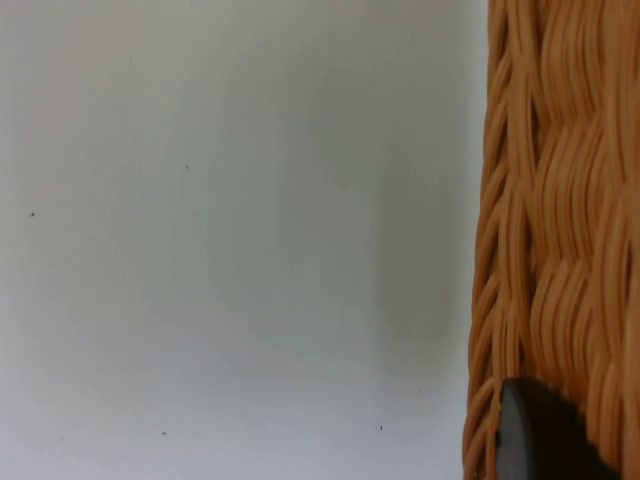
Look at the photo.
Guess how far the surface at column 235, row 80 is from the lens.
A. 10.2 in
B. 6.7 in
A.
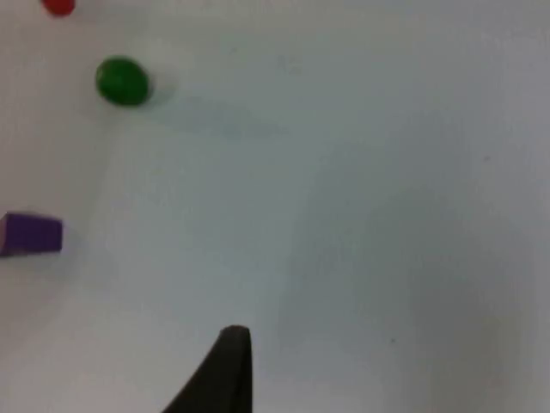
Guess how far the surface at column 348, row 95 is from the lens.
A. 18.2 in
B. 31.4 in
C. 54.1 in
A.
